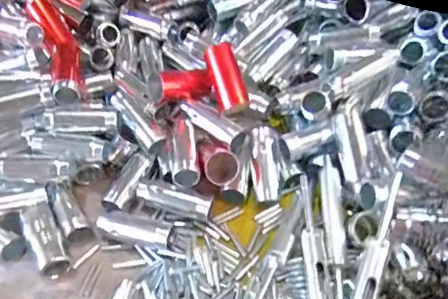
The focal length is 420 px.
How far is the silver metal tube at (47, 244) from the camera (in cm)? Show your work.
Edges: (29, 206), (60, 275)
Actual size ≈ 6.6 cm
Size in the image = √((60 − 29)² + (275 − 206)²) = 76 px
Depth = focal length × actual size ÷ size in the image = 420 × 6.6 ÷ 76 = 36.5 cm
